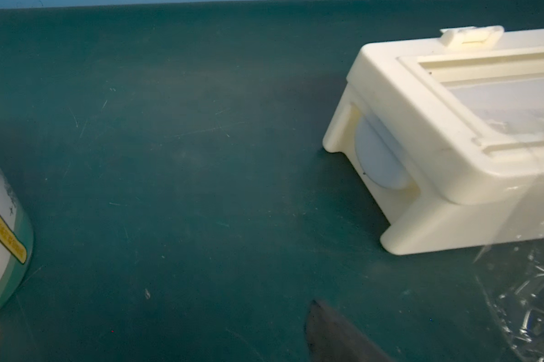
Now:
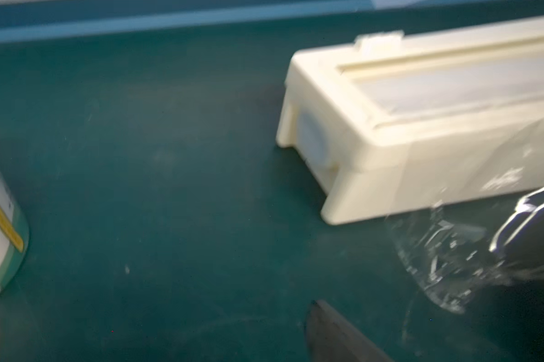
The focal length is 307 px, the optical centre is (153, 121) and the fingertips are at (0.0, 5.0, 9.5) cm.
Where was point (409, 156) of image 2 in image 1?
[530, 189]
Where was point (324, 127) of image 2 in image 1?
[404, 141]
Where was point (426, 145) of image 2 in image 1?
out of view
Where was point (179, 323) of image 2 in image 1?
out of view
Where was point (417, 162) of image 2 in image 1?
[537, 197]
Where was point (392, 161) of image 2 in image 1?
[505, 194]
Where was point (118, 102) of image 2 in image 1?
[137, 86]
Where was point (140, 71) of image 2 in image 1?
[162, 51]
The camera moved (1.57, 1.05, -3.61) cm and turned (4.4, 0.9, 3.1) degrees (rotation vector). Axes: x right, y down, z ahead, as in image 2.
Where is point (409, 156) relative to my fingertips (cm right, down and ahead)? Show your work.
Same point in image 1: (530, 189)
Lens distortion: small
With the camera's turn undone = (530, 189) rotated by (-4.4, -0.9, -3.1) degrees = (528, 192)
Shift in x = 528 − 409 = 119 px
Pixels from centre = 528 − 153 = 375 px
Depth = (focal length × move right − pixels from centre × move ahead) ÷ shift = (307 × 1.57 − 375 × (-3.61)) ÷ 119 = (481.99 − (-1353.75)) ÷ 119 = 1835.74 ÷ 119 = 15.4 cm
Right of the camera ≈ 12.9 cm
Down from the camera ≈ 1.6 cm
Offset = (right, down, depth) − fingertips = (12.9, 1.6, 15.4) − (0.0, 5.0, 9.5) = (12.9, -3.4, 5.9) cm
Would closing now pinch that exact spot? no
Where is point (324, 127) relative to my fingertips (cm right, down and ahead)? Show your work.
Same point in image 1: (404, 141)
Lens distortion: small
With the camera's turn undone = (404, 141) rotated by (-4.4, -0.9, -3.1) degrees = (399, 151)
Shift in x = 399 − 324 = 75 px
Pixels from centre = 399 − 153 = 246 px
Depth = (focal length × move right − pixels from centre × move ahead) ÷ shift = (307 × 1.57 − 246 × (-3.61)) ÷ 75 = (481.99 − (-888.06)) ÷ 75 = 1370.05 ÷ 75 = 18.3 cm
Right of the camera = (x − centre x) × depth ÷ focal length = (324 − 153) × 18.3 ÷ 307 = 10.2 cm
Down from the camera = (y − centre y) × depth ÷ focal length = (127 − 121) × 18.3 ÷ 307 = 0.4 cm
Offset = (right, down, depth) − fingertips = (10.2, 0.4, 18.3) − (0.0, 5.0, 9.5) = (10.2, -4.6, 8.8) cm
Would closing now pinch that exact spot? no
